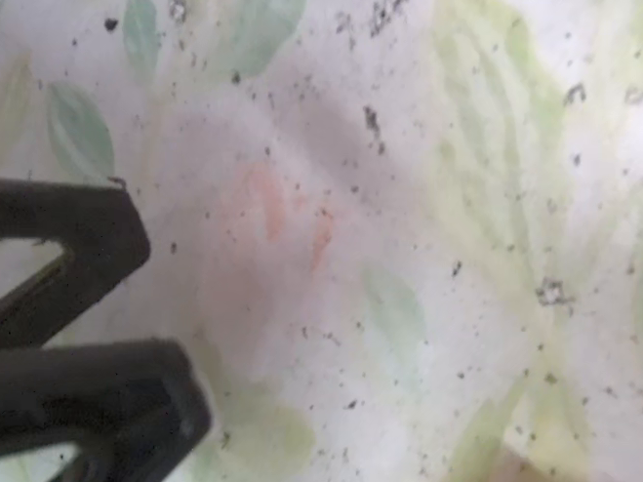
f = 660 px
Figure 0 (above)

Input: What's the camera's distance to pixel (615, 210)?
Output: 10.2 centimetres
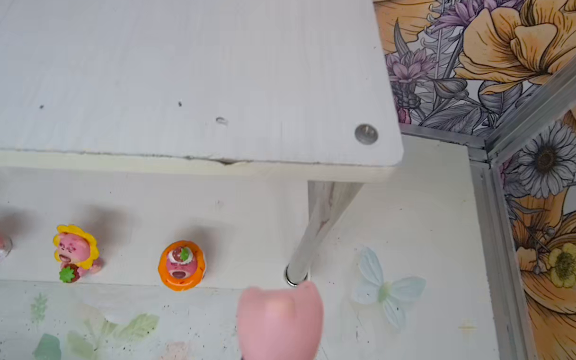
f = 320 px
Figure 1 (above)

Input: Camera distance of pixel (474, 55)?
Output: 52.5 centimetres
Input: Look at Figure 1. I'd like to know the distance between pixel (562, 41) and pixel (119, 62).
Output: 59.7 centimetres
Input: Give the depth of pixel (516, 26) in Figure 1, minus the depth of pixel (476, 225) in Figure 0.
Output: 35.7 centimetres
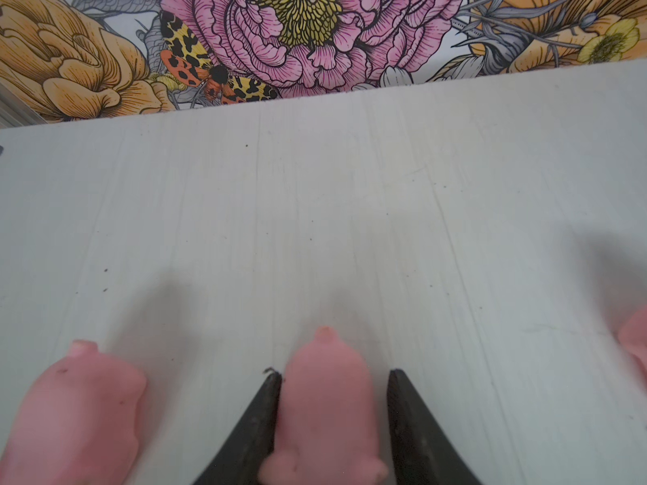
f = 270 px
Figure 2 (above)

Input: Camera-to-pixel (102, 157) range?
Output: 15.8 centimetres
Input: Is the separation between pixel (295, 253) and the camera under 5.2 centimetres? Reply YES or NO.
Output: NO
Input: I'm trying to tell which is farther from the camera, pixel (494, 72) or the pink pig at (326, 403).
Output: pixel (494, 72)
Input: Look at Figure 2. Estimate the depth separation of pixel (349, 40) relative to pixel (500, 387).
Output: 23.6 centimetres
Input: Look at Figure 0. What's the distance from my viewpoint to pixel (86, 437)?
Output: 8.9 centimetres
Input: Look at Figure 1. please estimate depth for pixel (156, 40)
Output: 19.1 centimetres
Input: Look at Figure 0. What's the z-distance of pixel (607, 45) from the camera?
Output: 10.6 centimetres
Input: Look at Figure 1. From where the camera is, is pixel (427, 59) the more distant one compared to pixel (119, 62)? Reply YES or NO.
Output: YES
